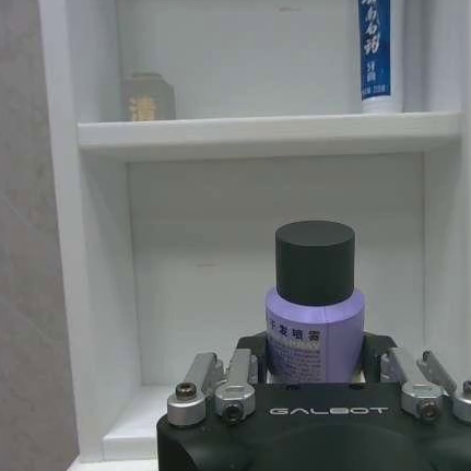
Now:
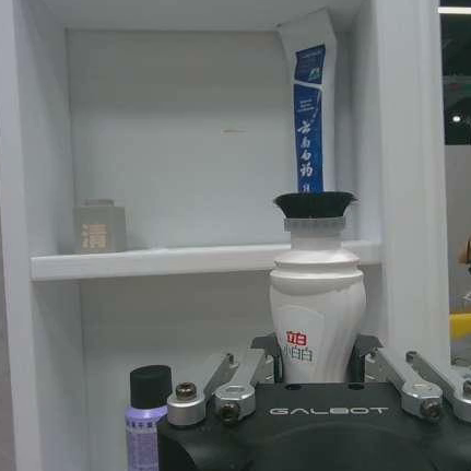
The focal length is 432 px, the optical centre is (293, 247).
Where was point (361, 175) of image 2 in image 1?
[434, 48]
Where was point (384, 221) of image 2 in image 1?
[466, 83]
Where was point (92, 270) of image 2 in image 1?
[142, 140]
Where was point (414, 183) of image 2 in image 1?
out of view
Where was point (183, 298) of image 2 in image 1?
[234, 196]
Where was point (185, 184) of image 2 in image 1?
[237, 70]
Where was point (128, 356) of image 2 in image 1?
[178, 256]
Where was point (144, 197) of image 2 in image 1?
[194, 84]
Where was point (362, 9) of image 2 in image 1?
out of view
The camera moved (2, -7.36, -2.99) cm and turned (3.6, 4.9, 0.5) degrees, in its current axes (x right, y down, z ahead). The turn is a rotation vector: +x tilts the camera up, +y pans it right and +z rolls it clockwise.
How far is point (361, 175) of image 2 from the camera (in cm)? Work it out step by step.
Same point in image 1: (434, 48)
Lens distortion: small
Without the rotation = (434, 48) rotated by (-3.6, -4.9, -0.5) degrees = (390, 83)
Disparity in y = 83 − 175 = -92 px
Pixels from centre = 83 − 247 = -164 px
Depth = (focal length × move down − pixels from centre × move ahead) ÷ disparity = (432 × (-7.36) − (-164) × (-2.99)) ÷ (-92) = (-3179.52 − 490.36) ÷ (-92) = -3669.88 ÷ (-92) = 39.9 cm
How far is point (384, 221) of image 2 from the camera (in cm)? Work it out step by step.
Same point in image 1: (466, 83)
Lens distortion: small
Without the rotation = (466, 83) rotated by (-3.6, -4.9, -0.5) degrees = (420, 116)
Disparity in y = 116 − 221 = -105 px
Pixels from centre = 116 − 247 = -131 px
Depth = (focal length × move down − pixels from centre × move ahead) ÷ disparity = (432 × (-7.36) − (-131) × (-2.99)) ÷ (-105) = (-3179.52 − 391.69) ÷ (-105) = -3571.21 ÷ (-105) = 34.0 cm
